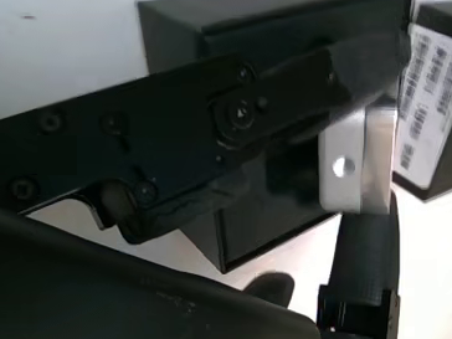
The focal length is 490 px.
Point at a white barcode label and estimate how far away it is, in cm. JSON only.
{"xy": [442, 63], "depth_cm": 22.4}
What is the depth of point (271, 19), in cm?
13.5
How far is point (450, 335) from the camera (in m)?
0.565
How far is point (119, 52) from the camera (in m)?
0.151
